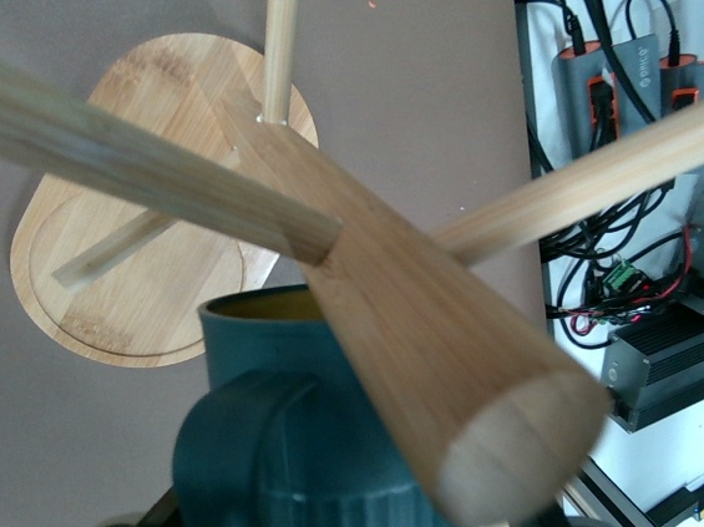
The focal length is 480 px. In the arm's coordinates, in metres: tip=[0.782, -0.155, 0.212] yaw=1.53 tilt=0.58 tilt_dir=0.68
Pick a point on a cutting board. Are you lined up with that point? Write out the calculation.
Cutting board: at (131, 318)
Where the gripper would land: (259, 262)
Error right in the picture: about -0.086 m
Error up in the picture: about -0.024 m
Picture right, in the arm's axes = (cos(yaw), sin(yaw)) = (cos(1.53), sin(1.53)) = (0.041, 0.999)
Picture up, in the arm's axes = (-sin(yaw), cos(yaw)) = (-0.999, 0.041)
Move = error right * picture right + error up * picture up = -0.086 * (0.041, 0.999) + (-0.024) * (-0.999, 0.041) = (0.020, -0.087) m
New position = tip + move = (0.782, -0.155) + (0.020, -0.087) = (0.802, -0.242) m
Length of the move = sqrt(0.020^2 + (-0.087)^2) = 0.089 m
Lined up (within 0.02 m)? 0.089 >= 0.02, so no
